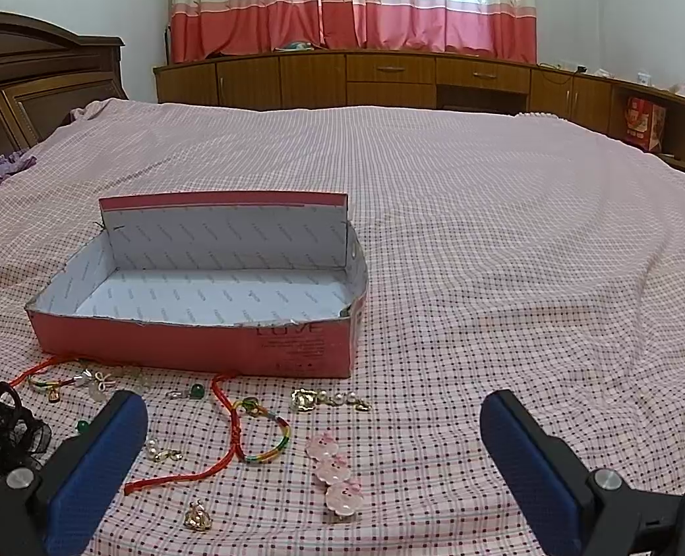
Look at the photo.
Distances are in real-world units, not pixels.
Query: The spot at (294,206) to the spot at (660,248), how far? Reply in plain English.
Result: That's roughly 48.8 cm.
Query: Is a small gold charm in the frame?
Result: yes
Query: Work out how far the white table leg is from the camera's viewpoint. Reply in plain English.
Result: The camera can't see the white table leg from here.
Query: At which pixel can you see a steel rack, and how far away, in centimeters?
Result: I don't see a steel rack.
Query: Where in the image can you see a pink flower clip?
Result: (335,472)
